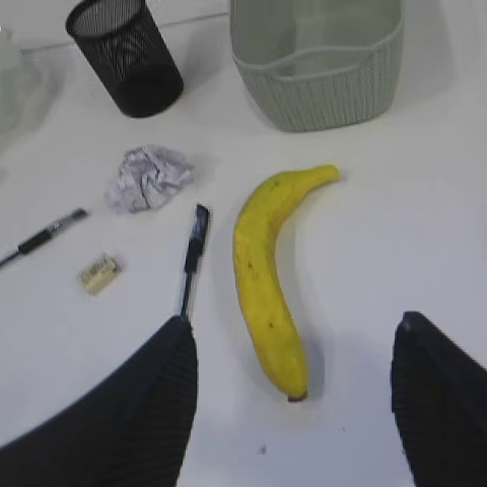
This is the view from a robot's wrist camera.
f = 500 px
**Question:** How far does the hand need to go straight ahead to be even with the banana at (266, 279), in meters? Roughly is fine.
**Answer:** 0.22

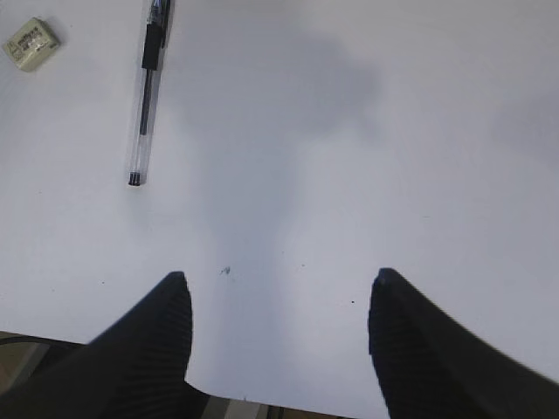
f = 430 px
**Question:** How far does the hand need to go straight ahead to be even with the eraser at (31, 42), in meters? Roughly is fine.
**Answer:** 0.22

